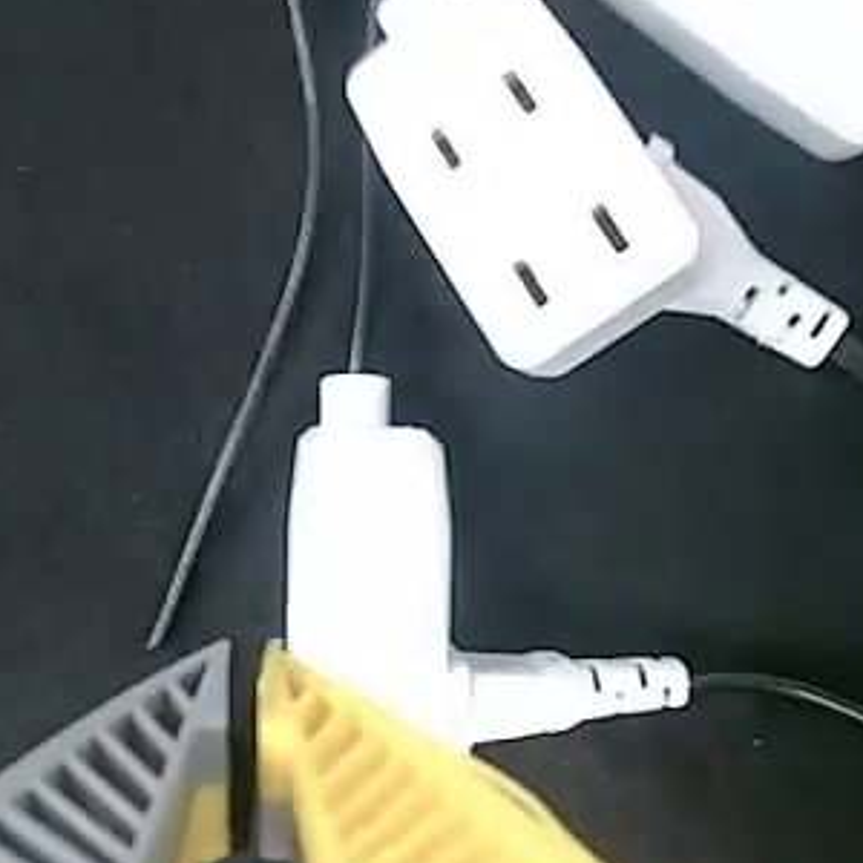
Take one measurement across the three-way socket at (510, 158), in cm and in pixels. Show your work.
Actual span ~ 2.9 cm
Edge pixels: (414, 222), (608, 93)
Apparent span = sqrt((608 - 414)**2 + (222 - 93)**2) = 233 px
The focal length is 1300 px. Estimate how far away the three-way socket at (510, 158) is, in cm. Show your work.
Distance from the camera = focal length * actual span / apparent span = 1300 * 2.9 / 233 = 16.2 cm
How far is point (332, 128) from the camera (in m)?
0.20
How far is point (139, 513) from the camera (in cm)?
21.0
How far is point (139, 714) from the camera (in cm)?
11.3
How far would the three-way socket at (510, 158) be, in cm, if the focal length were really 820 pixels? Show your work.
Distance from the camera = focal length * actual span / apparent span = 820 * 2.9 / 233 = 10.2 cm
